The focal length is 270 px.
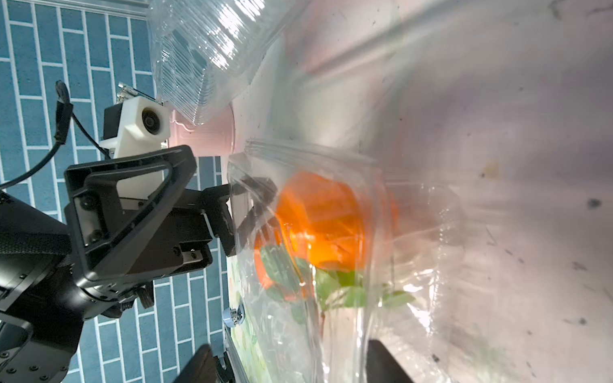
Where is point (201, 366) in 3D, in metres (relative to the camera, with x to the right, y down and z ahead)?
(-0.032, 0.049, 0.078)

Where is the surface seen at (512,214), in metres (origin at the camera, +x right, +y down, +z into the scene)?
(0.082, 0.009, 0.117)

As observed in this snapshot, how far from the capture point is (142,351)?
63.1 cm

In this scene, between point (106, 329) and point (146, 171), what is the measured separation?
658 millimetres

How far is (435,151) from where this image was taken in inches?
5.70

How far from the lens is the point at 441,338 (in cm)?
14.8

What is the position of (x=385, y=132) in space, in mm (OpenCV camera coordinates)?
(47, -33, 173)

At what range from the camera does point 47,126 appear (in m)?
0.515

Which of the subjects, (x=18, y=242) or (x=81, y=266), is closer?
(x=81, y=266)

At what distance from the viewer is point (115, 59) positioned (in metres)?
0.563

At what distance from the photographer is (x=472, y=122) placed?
0.129m

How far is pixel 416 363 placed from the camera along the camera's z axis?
0.160 m

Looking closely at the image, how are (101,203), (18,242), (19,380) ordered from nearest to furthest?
1. (101,203)
2. (18,242)
3. (19,380)

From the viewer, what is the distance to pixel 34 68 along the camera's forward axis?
499 millimetres

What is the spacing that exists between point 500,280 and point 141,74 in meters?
0.710

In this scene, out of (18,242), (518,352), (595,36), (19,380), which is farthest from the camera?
(19,380)

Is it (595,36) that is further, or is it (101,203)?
(101,203)

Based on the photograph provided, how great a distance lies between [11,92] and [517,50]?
76.6 centimetres

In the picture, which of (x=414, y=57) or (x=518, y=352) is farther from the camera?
(x=414, y=57)

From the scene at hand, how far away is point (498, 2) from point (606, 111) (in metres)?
0.055

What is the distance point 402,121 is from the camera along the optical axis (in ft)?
0.528

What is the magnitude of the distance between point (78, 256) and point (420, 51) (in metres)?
0.205

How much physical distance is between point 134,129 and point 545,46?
0.812ft
